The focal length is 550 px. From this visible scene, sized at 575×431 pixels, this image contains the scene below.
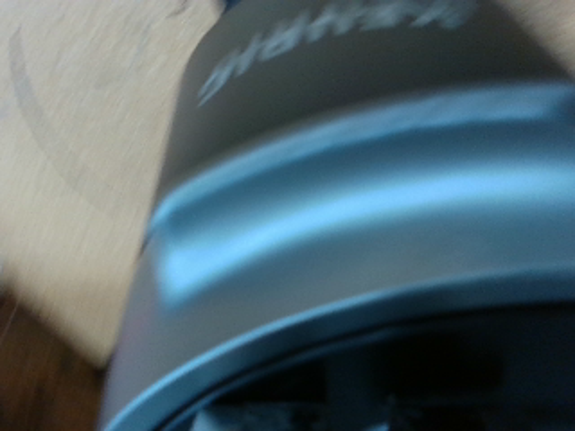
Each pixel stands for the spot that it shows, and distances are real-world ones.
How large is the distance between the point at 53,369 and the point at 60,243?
13.8cm

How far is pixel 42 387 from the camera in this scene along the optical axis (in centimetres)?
50.6

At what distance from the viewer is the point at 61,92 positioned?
1.224ft

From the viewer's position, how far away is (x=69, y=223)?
1.492ft

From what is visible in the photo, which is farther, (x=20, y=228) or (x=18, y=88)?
(x=20, y=228)

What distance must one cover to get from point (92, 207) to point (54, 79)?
11.4 cm

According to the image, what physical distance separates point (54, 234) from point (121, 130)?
5.05 inches

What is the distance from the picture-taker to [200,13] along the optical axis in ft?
1.120

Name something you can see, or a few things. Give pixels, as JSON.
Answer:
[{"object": "silver band", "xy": [360, 216]}]

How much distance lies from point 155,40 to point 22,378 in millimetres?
327

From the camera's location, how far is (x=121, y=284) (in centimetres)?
51.0

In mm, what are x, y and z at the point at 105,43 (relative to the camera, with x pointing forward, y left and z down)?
(352, 122, -108)

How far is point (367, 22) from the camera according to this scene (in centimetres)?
11.3

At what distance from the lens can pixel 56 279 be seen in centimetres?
50.2

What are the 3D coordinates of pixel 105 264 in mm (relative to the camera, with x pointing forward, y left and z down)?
(490, 170, 45)

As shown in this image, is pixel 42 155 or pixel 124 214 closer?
pixel 42 155

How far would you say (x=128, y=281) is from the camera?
508mm

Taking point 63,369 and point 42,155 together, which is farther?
point 63,369
